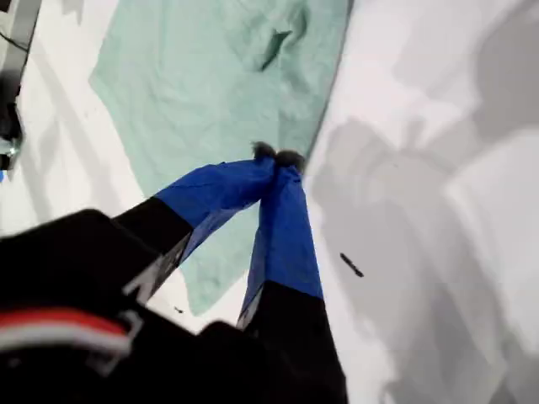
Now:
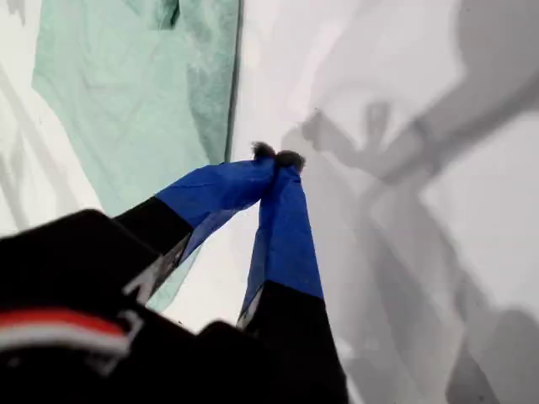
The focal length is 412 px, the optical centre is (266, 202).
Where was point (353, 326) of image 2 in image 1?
[402, 355]
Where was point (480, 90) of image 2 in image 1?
out of view
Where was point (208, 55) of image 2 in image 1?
[299, 103]
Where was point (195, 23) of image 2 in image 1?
[292, 75]
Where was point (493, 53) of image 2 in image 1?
out of view
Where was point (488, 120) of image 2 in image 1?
out of view
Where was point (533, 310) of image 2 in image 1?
out of view
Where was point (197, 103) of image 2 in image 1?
[280, 140]
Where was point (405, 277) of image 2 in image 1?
[458, 322]
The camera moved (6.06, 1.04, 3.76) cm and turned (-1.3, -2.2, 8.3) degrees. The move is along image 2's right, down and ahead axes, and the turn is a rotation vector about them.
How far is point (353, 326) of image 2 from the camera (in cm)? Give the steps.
Match in image 1: (402, 355)
Lens distortion: small
With the camera's turn undone = (402, 355) rotated by (1.3, 2.2, -8.3) degrees = (439, 324)
Disparity in x = 439 − 353 = 86 px
Pixels from centre = 439 − 266 = 173 px
Depth = (focal length × move right − pixels from centre × move ahead) ÷ disparity = (412 × 6.06 − 173 × 3.76) ÷ 86 = (2496.72 − 650.48) ÷ 86 = 1846.24 ÷ 86 = 21.5 cm
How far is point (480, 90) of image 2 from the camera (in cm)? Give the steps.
Match in image 1: out of view, so can't triangulate
Depth ≈ 16.3 cm
